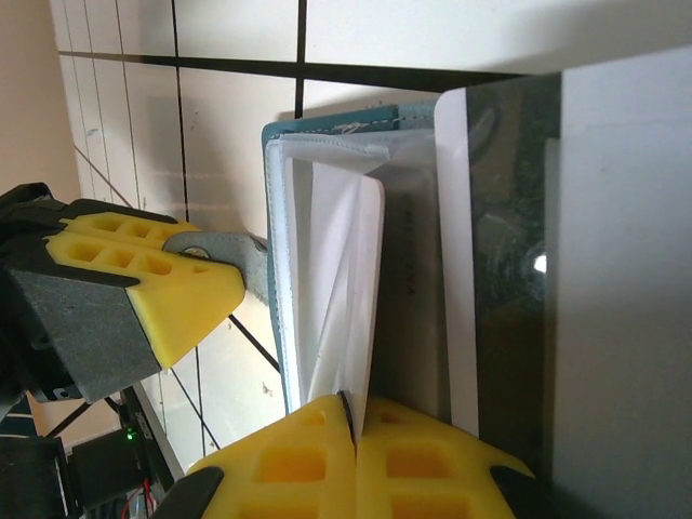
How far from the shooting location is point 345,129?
0.311 ft

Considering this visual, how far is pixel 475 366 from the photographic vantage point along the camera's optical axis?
72 mm

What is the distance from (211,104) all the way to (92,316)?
0.09 m

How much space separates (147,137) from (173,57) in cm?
7.0

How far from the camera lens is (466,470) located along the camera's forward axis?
63mm

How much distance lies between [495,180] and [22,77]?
2.102 feet

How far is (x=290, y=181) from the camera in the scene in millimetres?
105

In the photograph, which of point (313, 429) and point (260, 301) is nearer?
point (313, 429)

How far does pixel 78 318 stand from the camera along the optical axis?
0.13 m

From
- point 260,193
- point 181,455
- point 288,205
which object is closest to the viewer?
point 288,205

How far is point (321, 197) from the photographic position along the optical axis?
0.09m

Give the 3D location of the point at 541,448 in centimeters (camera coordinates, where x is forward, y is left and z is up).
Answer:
(6.5, -3.0, -2.8)

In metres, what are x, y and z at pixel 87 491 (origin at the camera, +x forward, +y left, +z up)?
(0.390, 0.239, -0.210)

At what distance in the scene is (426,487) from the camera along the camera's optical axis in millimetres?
58

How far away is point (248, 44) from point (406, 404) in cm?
11.4

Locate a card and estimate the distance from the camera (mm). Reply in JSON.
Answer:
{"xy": [366, 281], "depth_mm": 74}

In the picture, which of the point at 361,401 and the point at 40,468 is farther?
the point at 40,468

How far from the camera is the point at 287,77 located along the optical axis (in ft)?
0.38
